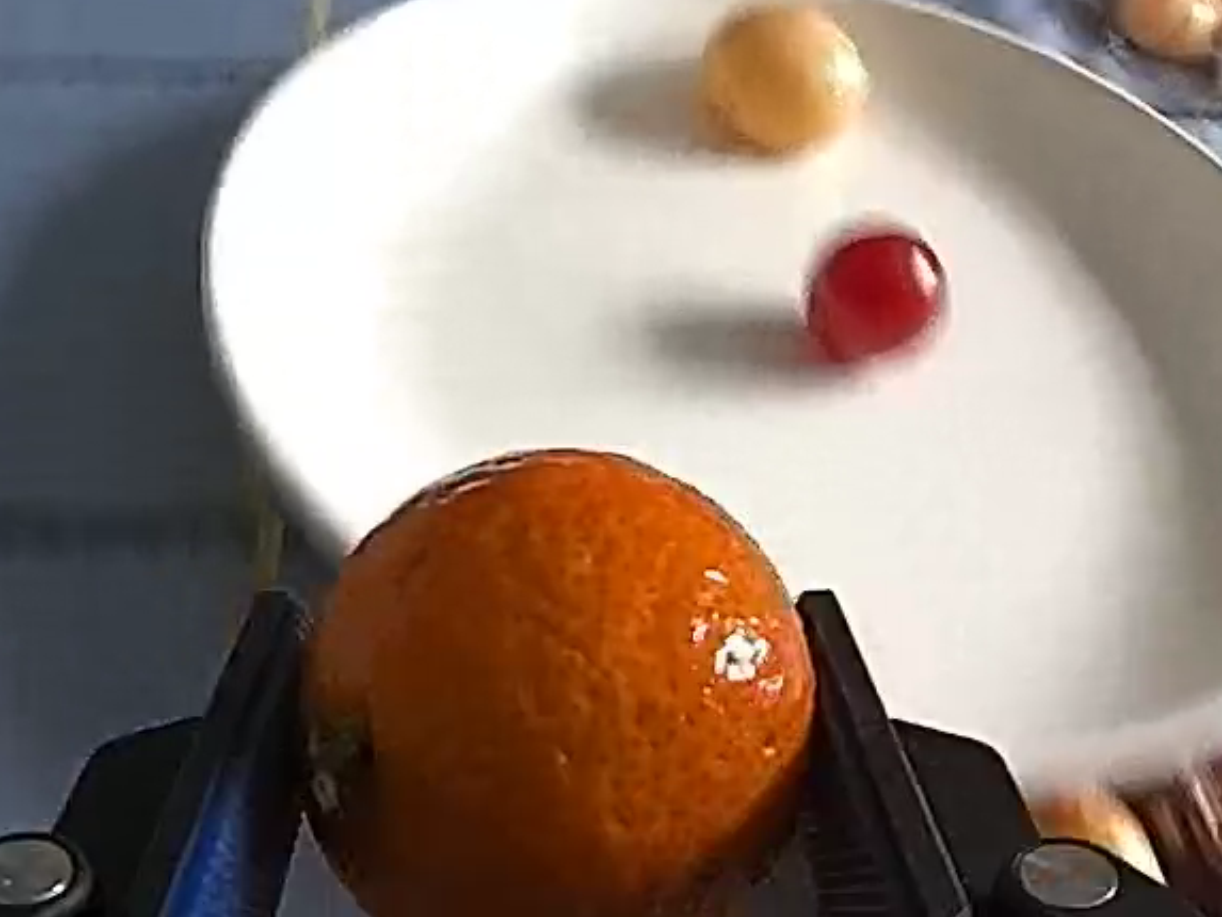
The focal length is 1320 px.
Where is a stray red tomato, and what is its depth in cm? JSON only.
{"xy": [881, 288], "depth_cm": 27.2}
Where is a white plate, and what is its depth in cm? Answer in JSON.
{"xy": [1105, 510], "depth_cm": 25.9}
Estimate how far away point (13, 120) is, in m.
0.332
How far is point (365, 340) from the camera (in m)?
0.266
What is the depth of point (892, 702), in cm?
21.7
